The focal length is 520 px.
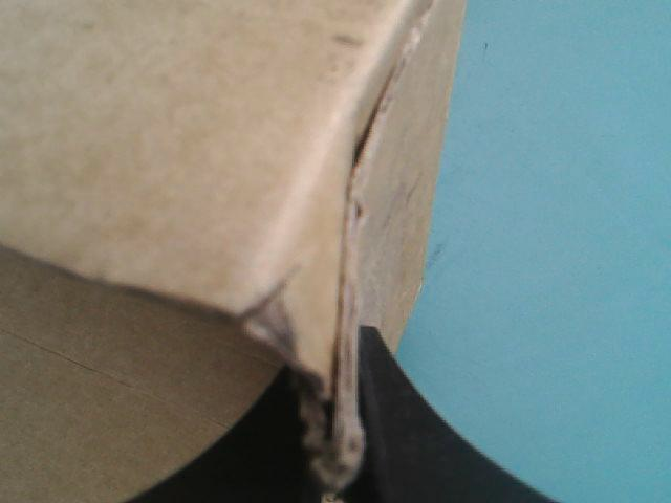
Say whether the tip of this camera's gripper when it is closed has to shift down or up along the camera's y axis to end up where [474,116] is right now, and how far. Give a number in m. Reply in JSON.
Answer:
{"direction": "up", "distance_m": 0.106}

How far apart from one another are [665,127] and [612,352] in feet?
0.51

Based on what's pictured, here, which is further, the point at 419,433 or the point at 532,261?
the point at 532,261

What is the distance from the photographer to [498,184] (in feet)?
1.12

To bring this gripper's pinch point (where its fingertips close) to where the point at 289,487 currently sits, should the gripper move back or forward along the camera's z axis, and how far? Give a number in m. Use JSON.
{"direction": "back", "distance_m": 0.061}

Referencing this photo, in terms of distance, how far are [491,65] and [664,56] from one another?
4.67 inches

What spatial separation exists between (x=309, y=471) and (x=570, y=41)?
370 millimetres

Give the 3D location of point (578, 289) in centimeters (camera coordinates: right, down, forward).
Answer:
(15.6, 4.0, 33.3)

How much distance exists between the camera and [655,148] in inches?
13.66

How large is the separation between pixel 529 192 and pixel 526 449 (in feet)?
0.53

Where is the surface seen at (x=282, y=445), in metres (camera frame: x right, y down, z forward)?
(-0.007, 0.030, 0.072)

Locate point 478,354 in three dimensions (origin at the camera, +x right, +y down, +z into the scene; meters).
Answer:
(0.091, 0.081, 0.328)

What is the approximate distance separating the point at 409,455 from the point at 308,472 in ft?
0.05

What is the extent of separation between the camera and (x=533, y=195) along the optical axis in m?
0.34

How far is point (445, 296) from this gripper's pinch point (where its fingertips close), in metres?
0.22

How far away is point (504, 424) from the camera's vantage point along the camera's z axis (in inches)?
12.68

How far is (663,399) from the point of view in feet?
1.06

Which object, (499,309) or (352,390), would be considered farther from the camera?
(499,309)

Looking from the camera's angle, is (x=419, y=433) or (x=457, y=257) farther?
(x=457, y=257)

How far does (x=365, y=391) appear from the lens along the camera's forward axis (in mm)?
90

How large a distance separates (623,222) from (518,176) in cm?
7.3

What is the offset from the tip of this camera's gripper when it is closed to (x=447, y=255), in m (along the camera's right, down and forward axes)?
(0.072, -0.014, 0.213)

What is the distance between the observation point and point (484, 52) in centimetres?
35.6

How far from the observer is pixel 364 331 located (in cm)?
11.4

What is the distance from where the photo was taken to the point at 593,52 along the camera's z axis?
1.170 ft
